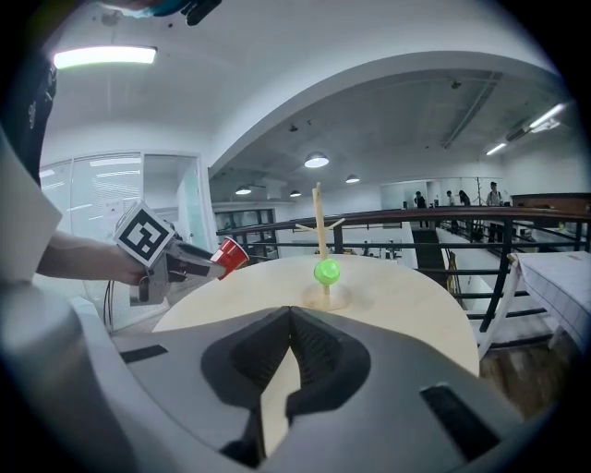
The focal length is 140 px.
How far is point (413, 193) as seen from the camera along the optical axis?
4569 mm

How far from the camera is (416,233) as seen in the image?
3750mm

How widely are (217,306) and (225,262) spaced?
0.941 feet

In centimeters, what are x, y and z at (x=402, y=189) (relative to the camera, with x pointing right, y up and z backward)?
(455.8, 203.6, -478.9)

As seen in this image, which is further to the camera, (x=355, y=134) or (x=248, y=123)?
(x=355, y=134)

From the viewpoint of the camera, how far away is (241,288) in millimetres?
558

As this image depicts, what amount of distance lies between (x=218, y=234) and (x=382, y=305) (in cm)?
243.7

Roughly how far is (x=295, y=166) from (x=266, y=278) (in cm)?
551.1

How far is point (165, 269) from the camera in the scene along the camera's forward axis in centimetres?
16.2

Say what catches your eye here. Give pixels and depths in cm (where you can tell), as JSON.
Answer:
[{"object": "green cup", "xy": [326, 271], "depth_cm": 31.4}, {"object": "mug tree", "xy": [319, 242]}, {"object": "red cup", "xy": [228, 255], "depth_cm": 27.2}]

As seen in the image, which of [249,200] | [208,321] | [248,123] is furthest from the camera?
[249,200]

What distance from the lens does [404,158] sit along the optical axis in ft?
12.984

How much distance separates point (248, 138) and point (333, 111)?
228.9 centimetres

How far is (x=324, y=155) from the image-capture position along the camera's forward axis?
2.520m

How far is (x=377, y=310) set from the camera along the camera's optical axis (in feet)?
1.033

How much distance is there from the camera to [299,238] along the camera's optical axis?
7.343 metres

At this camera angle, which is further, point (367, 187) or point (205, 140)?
point (367, 187)

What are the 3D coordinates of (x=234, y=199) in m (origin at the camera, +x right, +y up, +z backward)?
(-2.143, 1.438, -4.767)
